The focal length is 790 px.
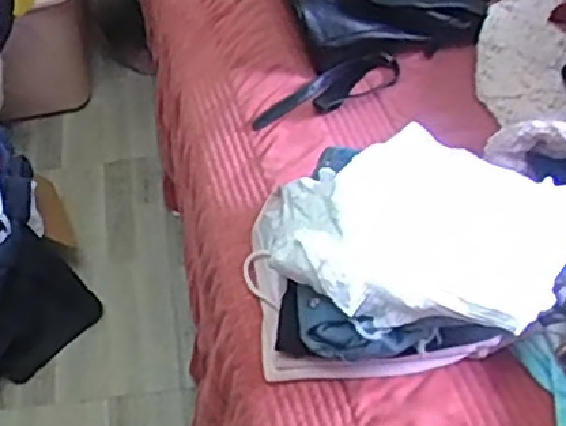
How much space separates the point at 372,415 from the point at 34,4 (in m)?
1.13

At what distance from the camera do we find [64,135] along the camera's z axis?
1760 mm

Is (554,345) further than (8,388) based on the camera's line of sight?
No

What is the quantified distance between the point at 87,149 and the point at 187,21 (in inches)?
23.99

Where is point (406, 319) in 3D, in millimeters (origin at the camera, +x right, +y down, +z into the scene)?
(110, 98, 762)

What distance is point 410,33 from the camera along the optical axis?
114.0 cm

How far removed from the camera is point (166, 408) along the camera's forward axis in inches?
50.71

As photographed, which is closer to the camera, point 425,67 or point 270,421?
point 270,421

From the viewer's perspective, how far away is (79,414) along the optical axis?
1.29 meters

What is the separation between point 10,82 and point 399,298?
115.7 cm

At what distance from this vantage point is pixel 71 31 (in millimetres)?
1678

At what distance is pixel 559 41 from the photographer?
3.627 feet

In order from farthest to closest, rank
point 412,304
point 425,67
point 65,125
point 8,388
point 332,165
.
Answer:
point 65,125 → point 8,388 → point 425,67 → point 332,165 → point 412,304

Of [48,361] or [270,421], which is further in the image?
[48,361]

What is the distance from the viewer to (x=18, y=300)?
132.7cm

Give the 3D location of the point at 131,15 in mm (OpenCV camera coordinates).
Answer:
(-353, -460, 1801)

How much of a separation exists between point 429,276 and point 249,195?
1.112 feet

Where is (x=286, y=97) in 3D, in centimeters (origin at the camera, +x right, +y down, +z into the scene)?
(0.1, -16.3, 112.4)

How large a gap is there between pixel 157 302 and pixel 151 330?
6.1cm

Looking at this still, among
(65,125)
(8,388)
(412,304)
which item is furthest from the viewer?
(65,125)

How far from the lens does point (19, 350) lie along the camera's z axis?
1326 millimetres

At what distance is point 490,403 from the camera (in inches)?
32.04

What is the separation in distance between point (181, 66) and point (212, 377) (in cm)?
52.6
